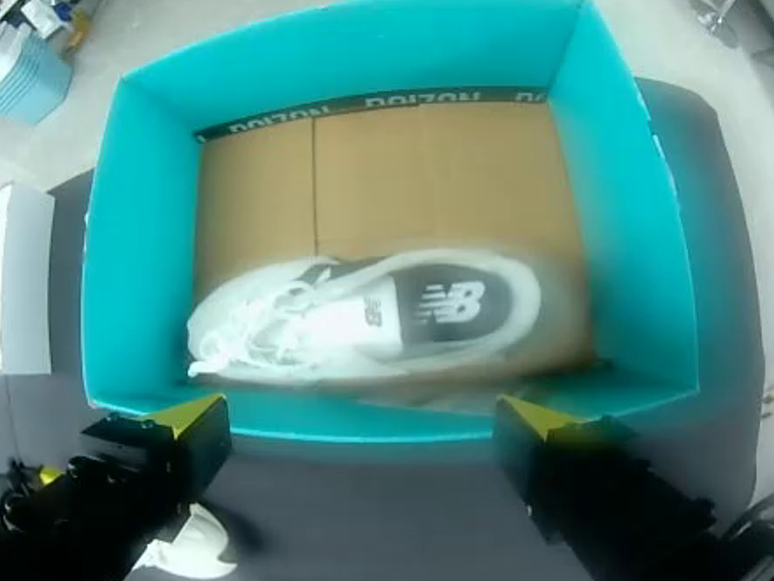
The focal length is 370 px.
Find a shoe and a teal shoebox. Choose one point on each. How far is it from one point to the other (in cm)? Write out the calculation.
Shoe: pixel (309, 320), depth ≈ 24.5 cm
Teal shoebox: pixel (437, 43), depth ≈ 26.1 cm
Gap across the image ≈ 24.0 cm
Depth gap = 26.1 - 24.5 = 1.6 cm
Distance = √(gap across the image² + depth gap²) = √(24.0² + 1.6²) = 24.1 cm
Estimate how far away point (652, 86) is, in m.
0.314
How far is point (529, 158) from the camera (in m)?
0.324
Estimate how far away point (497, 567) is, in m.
0.273
